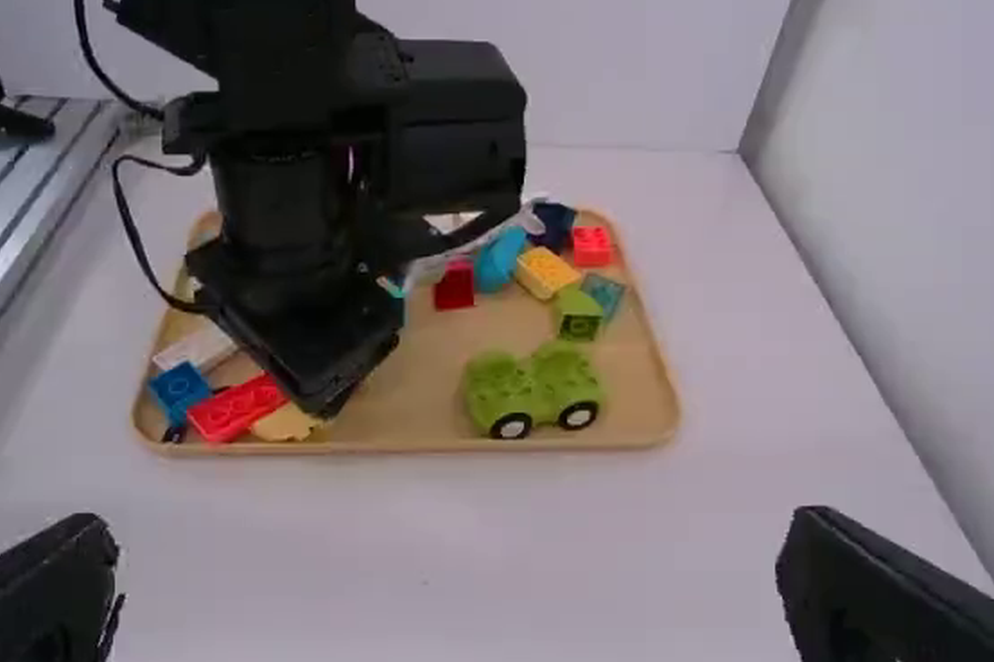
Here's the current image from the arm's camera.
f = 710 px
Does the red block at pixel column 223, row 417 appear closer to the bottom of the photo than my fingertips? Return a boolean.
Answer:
False
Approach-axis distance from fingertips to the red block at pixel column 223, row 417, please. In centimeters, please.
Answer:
Roughly 31.2 centimeters
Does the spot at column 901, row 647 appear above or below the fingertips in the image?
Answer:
Below
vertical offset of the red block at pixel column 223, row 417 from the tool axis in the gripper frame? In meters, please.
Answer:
Down: 0.205 meters
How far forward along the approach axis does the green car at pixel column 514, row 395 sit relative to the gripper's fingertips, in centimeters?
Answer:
Roughly 33.3 centimeters
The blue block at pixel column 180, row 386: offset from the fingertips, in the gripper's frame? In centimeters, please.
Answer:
Left: 18.1 centimeters; down: 19.0 centimeters; forward: 32.5 centimeters
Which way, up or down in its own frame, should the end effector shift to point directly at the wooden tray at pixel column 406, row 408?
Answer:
Down
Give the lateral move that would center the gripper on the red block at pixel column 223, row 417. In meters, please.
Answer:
Left: 0.150 meters
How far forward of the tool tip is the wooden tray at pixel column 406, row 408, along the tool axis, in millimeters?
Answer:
Roughly 343 millimeters
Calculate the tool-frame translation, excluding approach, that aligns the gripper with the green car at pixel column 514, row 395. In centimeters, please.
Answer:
Right: 4.3 centimeters; down: 20.1 centimeters
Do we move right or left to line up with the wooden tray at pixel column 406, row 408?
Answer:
Left
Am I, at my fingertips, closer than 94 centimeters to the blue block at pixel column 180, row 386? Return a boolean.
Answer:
True
